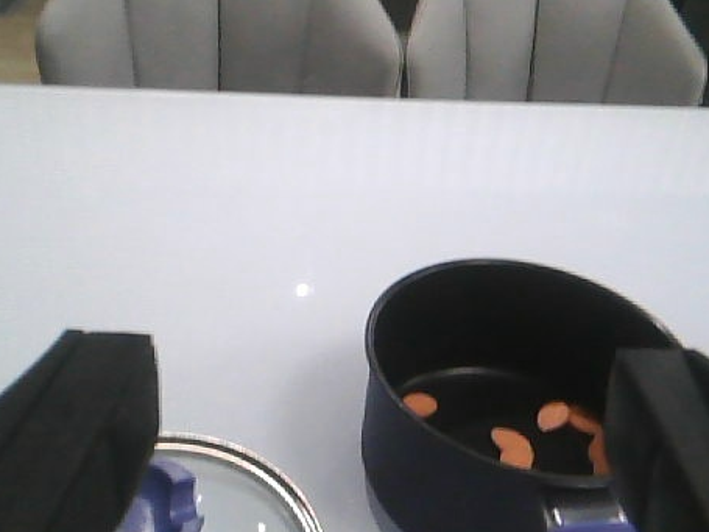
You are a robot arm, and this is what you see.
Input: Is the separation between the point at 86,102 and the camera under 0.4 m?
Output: no
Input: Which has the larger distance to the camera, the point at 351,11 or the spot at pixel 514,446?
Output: the point at 351,11
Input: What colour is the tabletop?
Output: The tabletop is white.
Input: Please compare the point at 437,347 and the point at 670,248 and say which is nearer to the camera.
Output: the point at 437,347
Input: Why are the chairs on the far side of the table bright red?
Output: They aren't red; the chairs on the far side are grey.
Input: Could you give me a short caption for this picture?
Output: Cooking pot and glass lid before a gripper
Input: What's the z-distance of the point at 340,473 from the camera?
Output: 0.418 m
